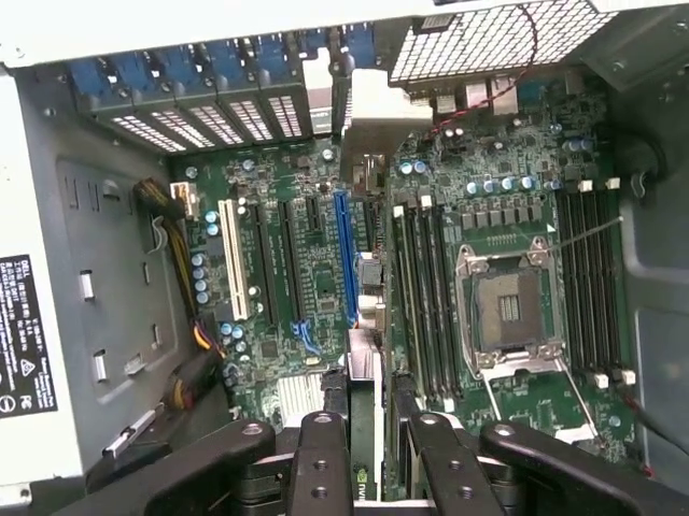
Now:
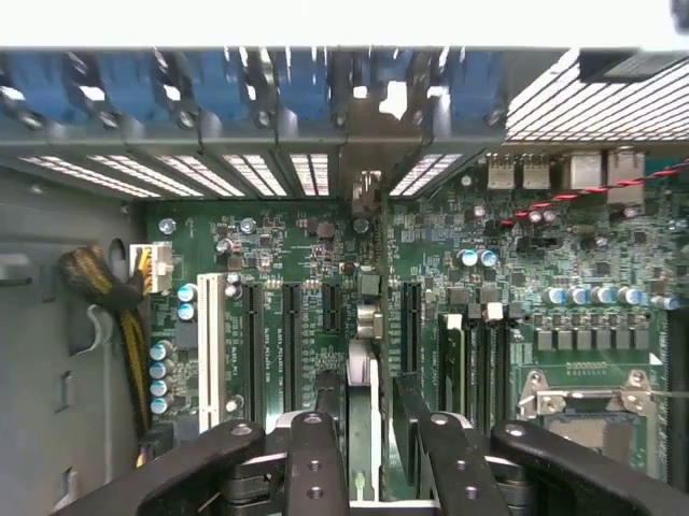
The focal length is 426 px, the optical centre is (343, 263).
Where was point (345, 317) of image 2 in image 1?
[324, 222]
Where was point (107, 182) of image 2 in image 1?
[153, 137]
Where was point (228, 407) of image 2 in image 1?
[251, 292]
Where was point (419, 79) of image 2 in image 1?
[334, 43]
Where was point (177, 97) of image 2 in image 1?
[200, 70]
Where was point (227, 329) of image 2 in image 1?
[243, 240]
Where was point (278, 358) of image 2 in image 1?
[281, 256]
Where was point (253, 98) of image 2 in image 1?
[244, 65]
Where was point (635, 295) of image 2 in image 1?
[529, 181]
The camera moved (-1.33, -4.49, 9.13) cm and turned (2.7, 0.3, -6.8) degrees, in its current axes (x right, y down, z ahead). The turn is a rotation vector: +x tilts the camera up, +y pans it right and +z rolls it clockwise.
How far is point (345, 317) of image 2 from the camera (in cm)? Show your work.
Same point in image 1: (324, 222)
Lens distortion: small
Corrected for the turn = (324, 222) rotated by (-2.7, -0.3, 6.8) degrees = (326, 240)
Shift in y = 240 - 317 = -77 px
Pixels from centre = 240 - 263 = -23 px
Depth = (focal length * move down - pixels from centre * move ahead) / shift = (426 * (-4.49) - (-23) * 9.13) / (-77) = (-1912.74 - (-209.99)) / (-77) = -1702.75 / (-77) = 22.1 cm
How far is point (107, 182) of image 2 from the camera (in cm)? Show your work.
Same point in image 1: (153, 137)
Lens distortion: small
Corrected for the turn = (153, 137) rotated by (-2.7, -0.3, 6.8) degrees = (168, 137)
Shift in x = 168 - 107 = 61 px
Pixels from centre = 168 - 343 = -175 px
Depth = (focal length * move right - pixels from centre * move ahead) / shift = (426 * (-1.33) - (-175) * 9.13) / 61 = (-566.58 - (-1597.75)) / 61 = 1031.17 / 61 = 16.9 cm
